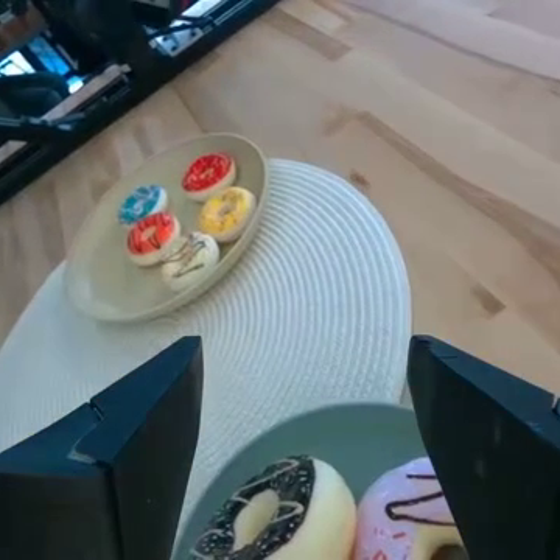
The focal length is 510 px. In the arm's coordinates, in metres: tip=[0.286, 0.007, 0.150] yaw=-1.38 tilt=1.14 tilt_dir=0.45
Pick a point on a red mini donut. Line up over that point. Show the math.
Red mini donut: at (210, 176)
Spot straight below the gripper: (478, 539)
Offset right in the image ≈ -0.138 m
Offset up in the image ≈ 0.289 m
Image right, in the arm's axes = (cos(yaw), sin(yaw)) = (cos(-1.38), sin(-1.38)) = (0.190, -0.982)
Image up, in the arm's axes = (-sin(yaw), cos(yaw)) = (0.982, 0.190)
Move = offset right · image right + offset up · image up = -0.138 · (0.190, -0.982) + 0.289 · (0.982, 0.190) = (0.258, 0.190) m
Goal = tip + move = (0.286, 0.007) + (0.258, 0.190) = (0.544, 0.197) m
Distance to move = √(0.258² + 0.190²) = 0.320 m
Lined up already (within 0.02 m)? 0.320 ≥ 0.02, so no
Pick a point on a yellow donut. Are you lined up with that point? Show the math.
Yellow donut: at (227, 210)
Spot straight below the gripper: (478, 539)
Offset right in the image ≈ -0.119 m
Offset up in the image ≈ 0.238 m
Image right, in the arm's axes = (cos(yaw), sin(yaw)) = (cos(-1.38), sin(-1.38)) = (0.190, -0.982)
Image up, in the arm's axes = (-sin(yaw), cos(yaw)) = (0.982, 0.190)
Move = offset right · image right + offset up · image up = -0.119 · (0.190, -0.982) + 0.238 · (0.982, 0.190) = (0.211, 0.162) m
Goal = tip + move = (0.286, 0.007) + (0.211, 0.162) = (0.497, 0.169) m
Distance to move = √(0.211² + 0.162²) = 0.266 m
Lined up (within 0.02 m)? 0.266 ≥ 0.02, so no
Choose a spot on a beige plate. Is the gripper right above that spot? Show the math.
Beige plate: at (120, 293)
Spot straight below the gripper: (478, 539)
Offset right in the image ≈ -0.230 m
Offset up in the image ≈ 0.210 m
Image right, in the arm's axes = (cos(yaw), sin(yaw)) = (cos(-1.38), sin(-1.38)) = (0.190, -0.982)
Image up, in the arm's axes = (-sin(yaw), cos(yaw)) = (0.982, 0.190)
Move = offset right · image right + offset up · image up = -0.230 · (0.190, -0.982) + 0.210 · (0.982, 0.190) = (0.163, 0.266) m
Goal = tip + move = (0.286, 0.007) + (0.163, 0.266) = (0.449, 0.273) m
Distance to move = √(0.163² + 0.266²) = 0.312 m
Lined up (within 0.02 m)? 0.312 ≥ 0.02, so no
